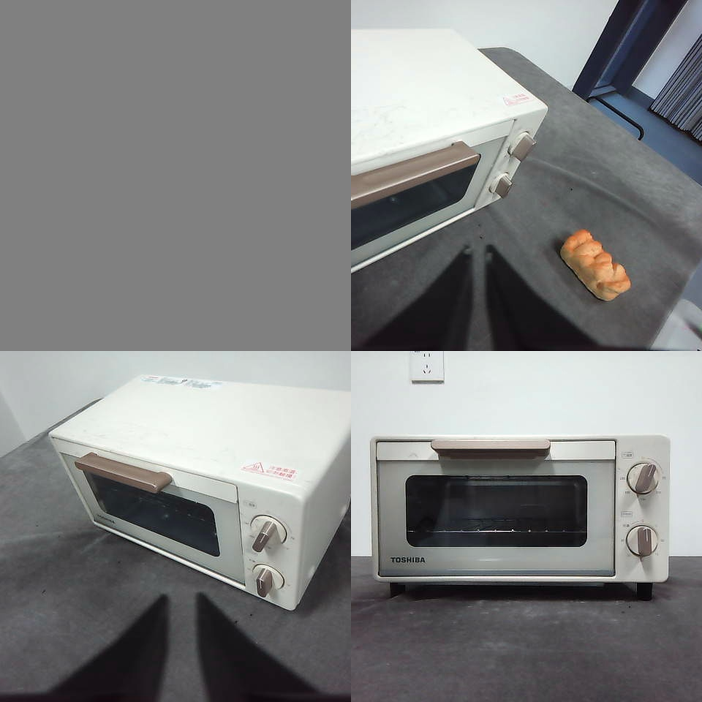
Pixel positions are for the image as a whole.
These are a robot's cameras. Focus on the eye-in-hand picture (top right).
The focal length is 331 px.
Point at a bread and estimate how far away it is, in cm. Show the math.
Location: (594, 265)
Opposite edges: (581, 280), (609, 253)
Size in pixels = sqrt((609 - 581)^2 + (280 - 253)^2) = 39 px
True size: about 5.7 cm
Distance from the camera = focal length * true size / size in pixels = 331 * 5.7 / 39 = 48.4 cm
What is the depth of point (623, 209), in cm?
67.4
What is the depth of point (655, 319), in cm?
50.1
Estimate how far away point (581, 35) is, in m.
1.424
